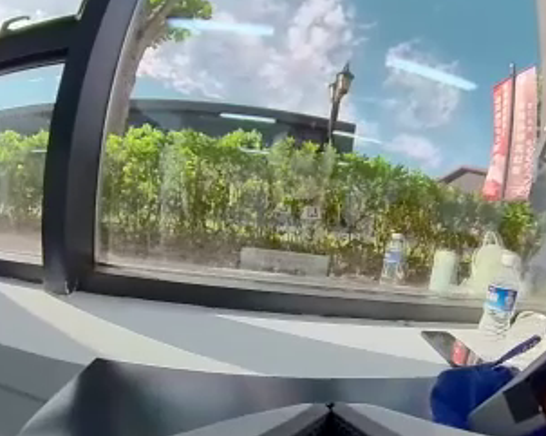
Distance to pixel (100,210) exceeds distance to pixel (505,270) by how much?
12.1 inches farther.
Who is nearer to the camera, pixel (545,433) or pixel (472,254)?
I'd say pixel (545,433).
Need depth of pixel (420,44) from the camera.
I'd say 27.8 inches.
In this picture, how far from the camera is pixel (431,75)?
That's 28.0 inches.
